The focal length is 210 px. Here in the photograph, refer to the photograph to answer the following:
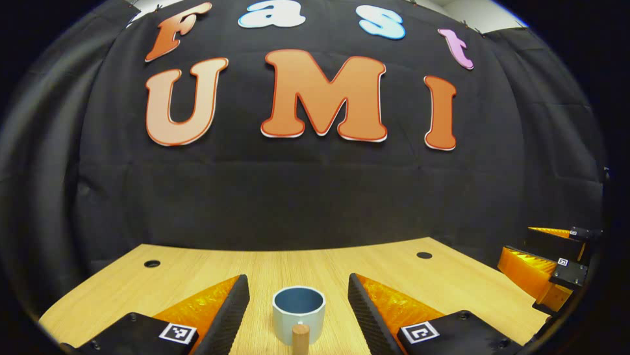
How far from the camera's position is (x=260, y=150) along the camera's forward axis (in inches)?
22.38

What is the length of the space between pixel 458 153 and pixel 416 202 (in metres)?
0.264

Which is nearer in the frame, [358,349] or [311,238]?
[358,349]

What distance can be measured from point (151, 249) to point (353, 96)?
2.807 feet

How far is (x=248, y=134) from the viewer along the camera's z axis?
55.9cm

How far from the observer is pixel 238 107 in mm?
542

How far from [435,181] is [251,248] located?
0.660 metres

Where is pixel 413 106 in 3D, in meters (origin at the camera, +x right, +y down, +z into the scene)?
(0.326, -0.271, 0.598)

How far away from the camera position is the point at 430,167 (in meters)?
0.623

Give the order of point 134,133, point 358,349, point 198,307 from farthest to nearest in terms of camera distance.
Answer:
point 134,133, point 358,349, point 198,307

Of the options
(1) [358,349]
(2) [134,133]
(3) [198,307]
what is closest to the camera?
(3) [198,307]

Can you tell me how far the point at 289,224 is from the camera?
60.5 centimetres

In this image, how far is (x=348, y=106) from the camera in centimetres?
58.7

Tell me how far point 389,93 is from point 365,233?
1.721 feet

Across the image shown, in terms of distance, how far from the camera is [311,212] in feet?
2.011

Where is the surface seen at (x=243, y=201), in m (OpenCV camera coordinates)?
(-0.209, 0.079, 0.575)

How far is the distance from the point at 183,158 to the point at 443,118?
84.8 centimetres

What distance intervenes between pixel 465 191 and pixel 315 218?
56.9 cm

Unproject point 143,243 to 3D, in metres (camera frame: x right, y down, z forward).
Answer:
(-0.619, 0.256, 0.524)

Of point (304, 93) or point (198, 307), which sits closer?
point (198, 307)

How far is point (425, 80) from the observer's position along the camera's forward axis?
580mm

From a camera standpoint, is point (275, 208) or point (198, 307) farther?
point (275, 208)

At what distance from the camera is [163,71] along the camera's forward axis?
1.554 feet
